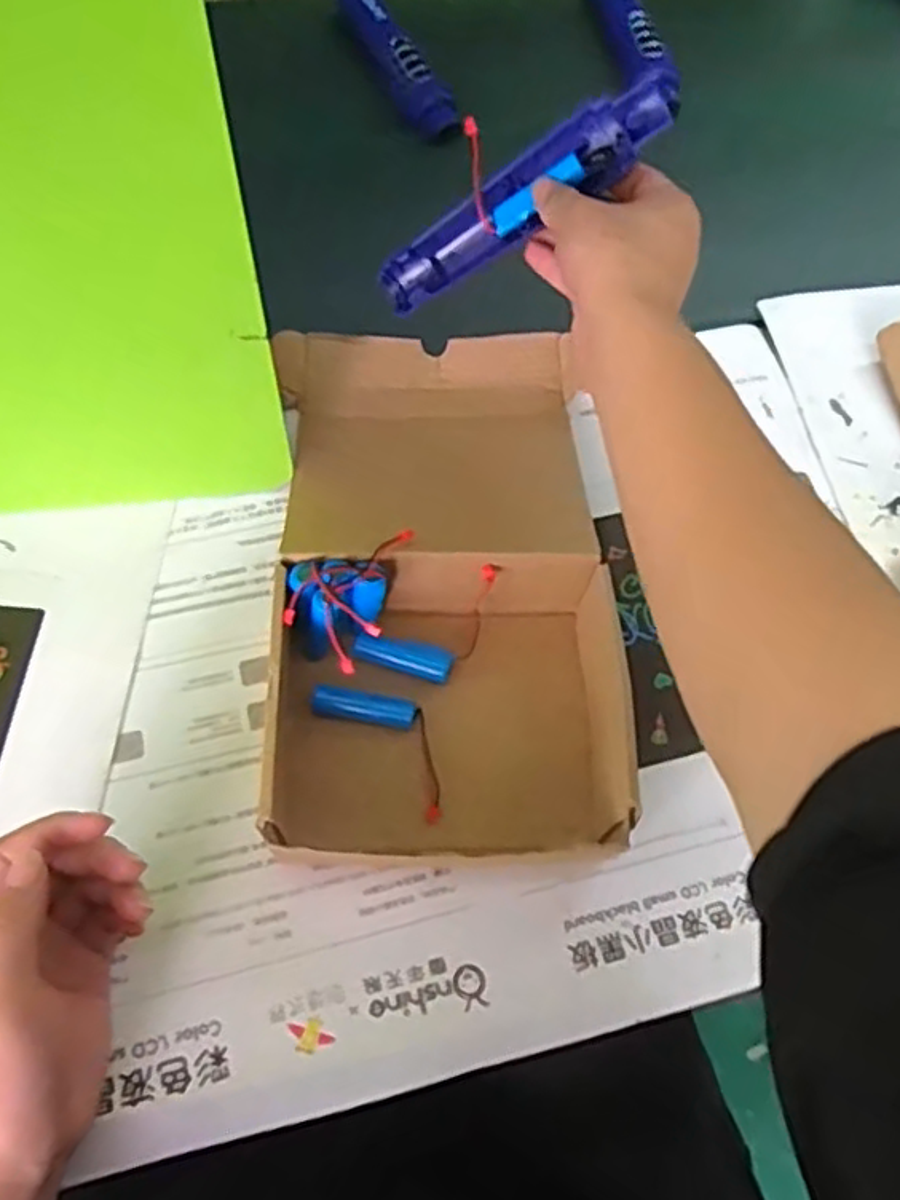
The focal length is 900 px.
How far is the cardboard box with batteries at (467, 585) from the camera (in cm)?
47.3
